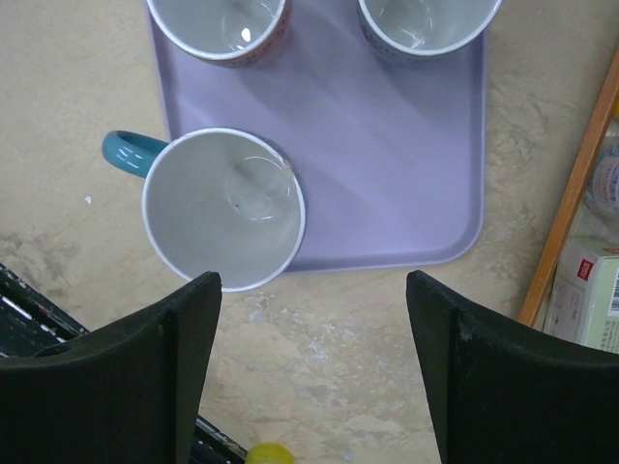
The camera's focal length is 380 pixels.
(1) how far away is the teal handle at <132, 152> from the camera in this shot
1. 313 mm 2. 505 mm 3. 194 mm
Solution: 3.
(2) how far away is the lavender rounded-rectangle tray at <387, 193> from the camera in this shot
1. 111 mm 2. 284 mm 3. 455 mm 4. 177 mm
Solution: 2.
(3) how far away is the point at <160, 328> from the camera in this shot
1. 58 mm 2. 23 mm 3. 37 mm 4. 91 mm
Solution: 4.
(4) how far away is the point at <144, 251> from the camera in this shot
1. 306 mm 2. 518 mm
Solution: 1.
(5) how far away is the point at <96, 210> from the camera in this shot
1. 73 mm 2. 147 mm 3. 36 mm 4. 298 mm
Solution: 4.
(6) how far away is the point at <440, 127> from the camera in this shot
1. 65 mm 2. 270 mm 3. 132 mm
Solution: 2.
